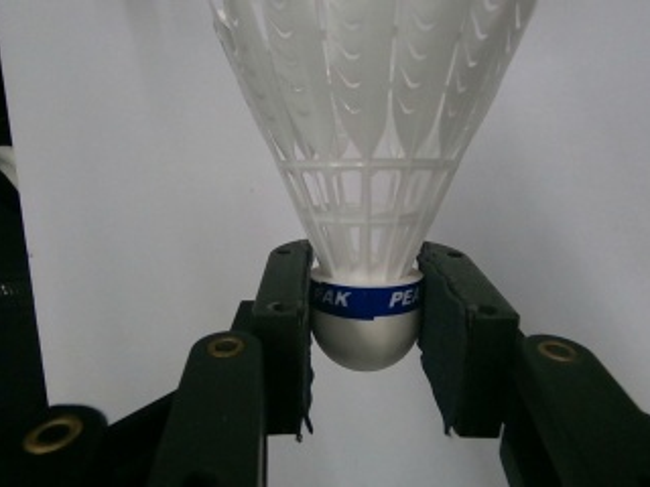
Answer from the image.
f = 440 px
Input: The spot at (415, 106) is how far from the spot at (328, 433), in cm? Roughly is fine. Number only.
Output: 18
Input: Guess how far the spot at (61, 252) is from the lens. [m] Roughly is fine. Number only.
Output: 0.24
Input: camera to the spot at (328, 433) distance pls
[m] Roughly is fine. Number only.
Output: 0.21
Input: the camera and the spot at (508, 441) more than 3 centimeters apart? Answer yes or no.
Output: Yes
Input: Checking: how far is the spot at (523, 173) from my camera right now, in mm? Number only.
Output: 237
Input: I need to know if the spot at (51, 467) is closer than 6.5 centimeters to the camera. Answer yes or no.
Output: Yes
